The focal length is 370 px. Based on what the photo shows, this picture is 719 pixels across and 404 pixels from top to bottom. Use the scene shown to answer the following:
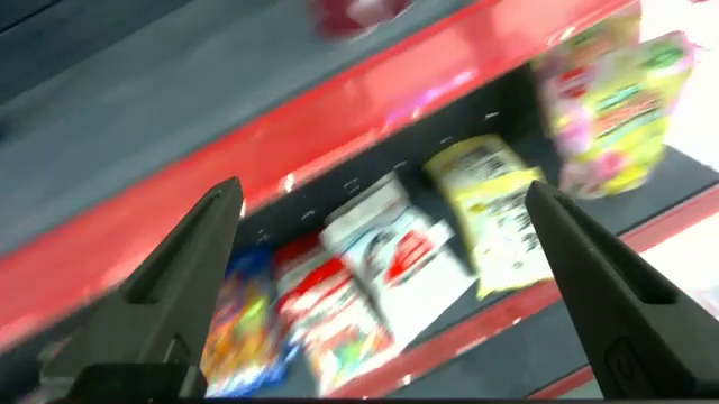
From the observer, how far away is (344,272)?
555mm

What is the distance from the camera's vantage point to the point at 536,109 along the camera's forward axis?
0.681m

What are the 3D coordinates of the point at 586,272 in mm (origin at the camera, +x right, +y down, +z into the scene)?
(60, 16, 98)

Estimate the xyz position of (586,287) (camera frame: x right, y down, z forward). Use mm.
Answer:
(60, 20, 98)

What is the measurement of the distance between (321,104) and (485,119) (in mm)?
547

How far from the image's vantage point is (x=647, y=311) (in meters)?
0.079

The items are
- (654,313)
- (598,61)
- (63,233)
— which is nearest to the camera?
(654,313)

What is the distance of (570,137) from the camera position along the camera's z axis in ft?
1.596

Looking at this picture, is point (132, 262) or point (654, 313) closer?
point (654, 313)

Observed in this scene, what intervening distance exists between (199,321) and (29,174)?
25.1 cm

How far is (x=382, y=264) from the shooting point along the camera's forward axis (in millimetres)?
549

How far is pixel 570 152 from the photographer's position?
0.505m

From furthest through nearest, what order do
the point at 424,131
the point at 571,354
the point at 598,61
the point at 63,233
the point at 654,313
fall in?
the point at 571,354 → the point at 424,131 → the point at 598,61 → the point at 63,233 → the point at 654,313

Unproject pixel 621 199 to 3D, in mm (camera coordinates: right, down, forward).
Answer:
(382, -17, 539)

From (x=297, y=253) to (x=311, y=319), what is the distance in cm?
14.4

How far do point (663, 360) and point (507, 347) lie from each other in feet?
2.752

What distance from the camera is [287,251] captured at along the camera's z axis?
0.669 meters

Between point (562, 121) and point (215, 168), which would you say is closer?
point (215, 168)

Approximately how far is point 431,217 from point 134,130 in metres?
0.467

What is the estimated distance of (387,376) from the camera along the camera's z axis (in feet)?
1.664

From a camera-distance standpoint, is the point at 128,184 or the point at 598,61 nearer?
the point at 128,184

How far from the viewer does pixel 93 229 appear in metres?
0.194

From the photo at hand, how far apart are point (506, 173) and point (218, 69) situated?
484 mm
